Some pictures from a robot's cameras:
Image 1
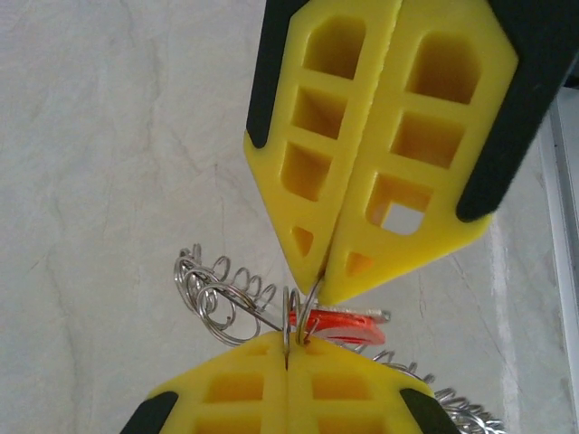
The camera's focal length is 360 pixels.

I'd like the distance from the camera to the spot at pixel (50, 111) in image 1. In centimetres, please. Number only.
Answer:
40.9
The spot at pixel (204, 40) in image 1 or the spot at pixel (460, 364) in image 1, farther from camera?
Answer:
spot at pixel (204, 40) in image 1
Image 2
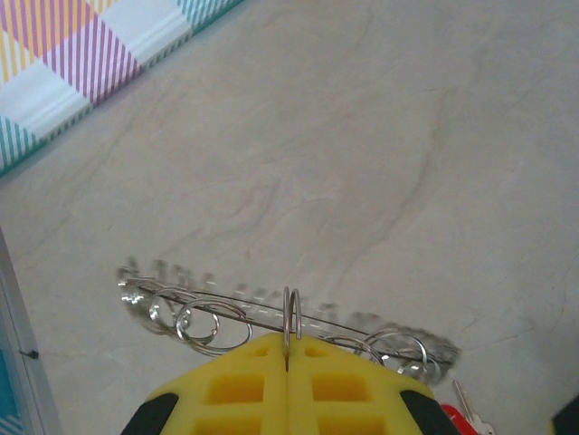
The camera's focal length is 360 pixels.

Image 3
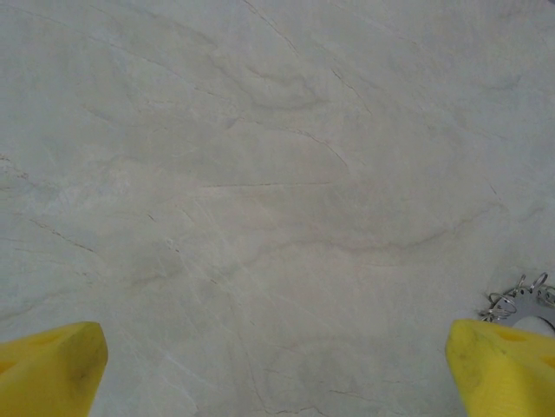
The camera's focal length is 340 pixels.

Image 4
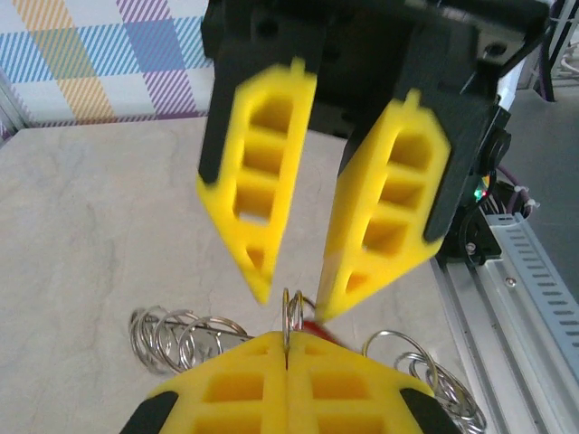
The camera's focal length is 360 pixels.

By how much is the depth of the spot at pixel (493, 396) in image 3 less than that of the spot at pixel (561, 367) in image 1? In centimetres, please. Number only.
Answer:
16.1
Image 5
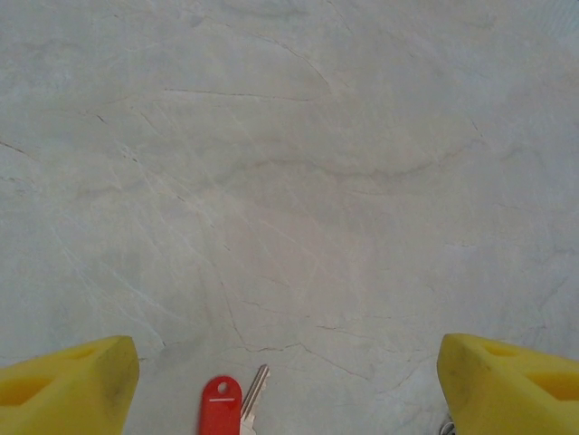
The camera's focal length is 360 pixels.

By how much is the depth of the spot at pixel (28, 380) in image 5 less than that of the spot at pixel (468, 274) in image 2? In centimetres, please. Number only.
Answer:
24.3
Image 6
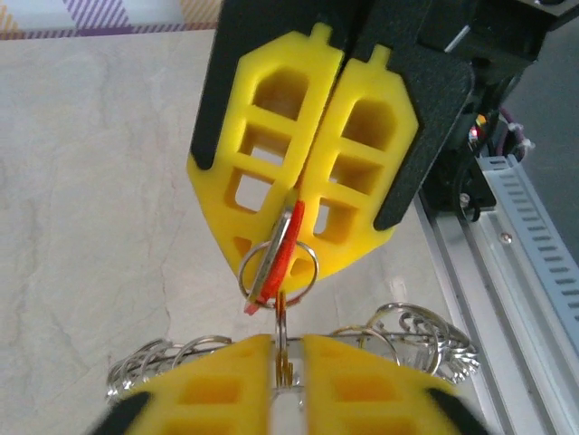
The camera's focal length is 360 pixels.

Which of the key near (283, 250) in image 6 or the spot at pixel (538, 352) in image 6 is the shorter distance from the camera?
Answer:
key near (283, 250) in image 6
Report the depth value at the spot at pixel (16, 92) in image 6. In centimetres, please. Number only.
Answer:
46.6
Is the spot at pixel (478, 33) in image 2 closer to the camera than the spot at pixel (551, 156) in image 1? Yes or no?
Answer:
No.
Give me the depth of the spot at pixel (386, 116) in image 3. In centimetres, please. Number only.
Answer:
29.6
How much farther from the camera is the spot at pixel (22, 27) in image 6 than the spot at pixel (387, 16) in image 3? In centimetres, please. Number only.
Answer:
25.6
